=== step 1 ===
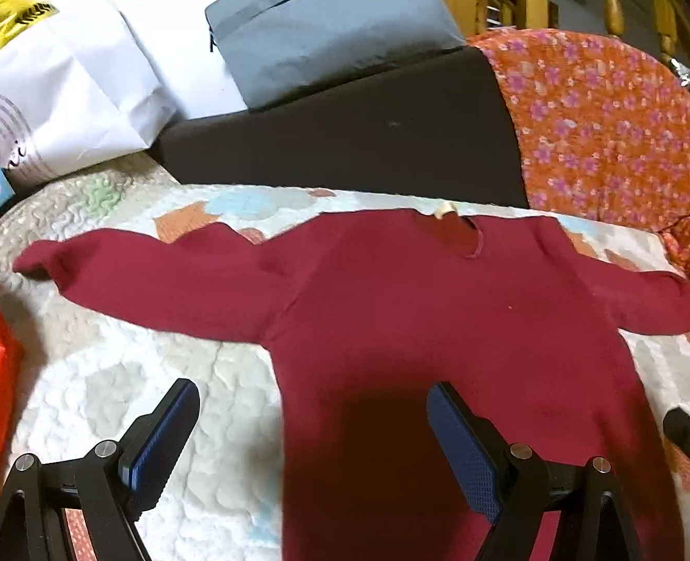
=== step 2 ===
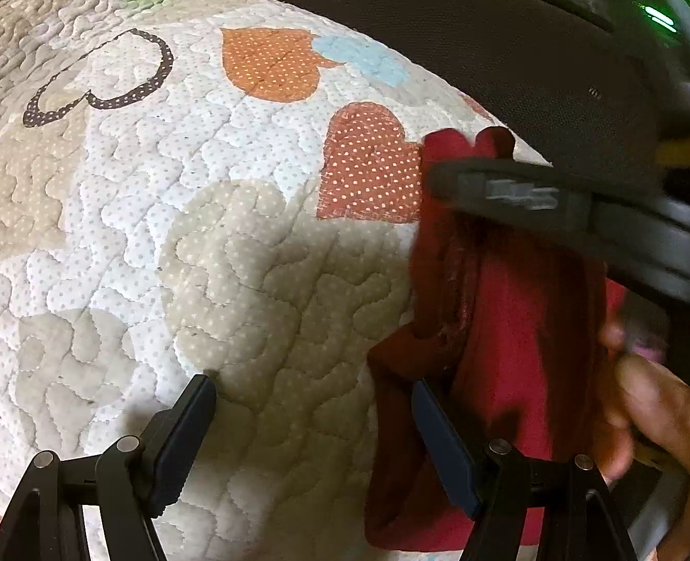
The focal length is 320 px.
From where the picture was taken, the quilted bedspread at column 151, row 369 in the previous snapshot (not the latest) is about 21.8 centimeters away.
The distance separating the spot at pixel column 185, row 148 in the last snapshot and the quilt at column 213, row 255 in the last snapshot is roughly 6.4 centimeters.
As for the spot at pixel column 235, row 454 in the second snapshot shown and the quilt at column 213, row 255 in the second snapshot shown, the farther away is the quilt at column 213, row 255 in the second snapshot shown.
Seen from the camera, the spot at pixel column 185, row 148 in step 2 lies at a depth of 14.2 centimeters.
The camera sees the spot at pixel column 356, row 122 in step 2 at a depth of 18.6 centimeters.
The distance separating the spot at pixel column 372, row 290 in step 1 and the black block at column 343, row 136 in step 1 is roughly 28.0 centimeters.
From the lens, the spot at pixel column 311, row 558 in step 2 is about 10.0 centimeters away.
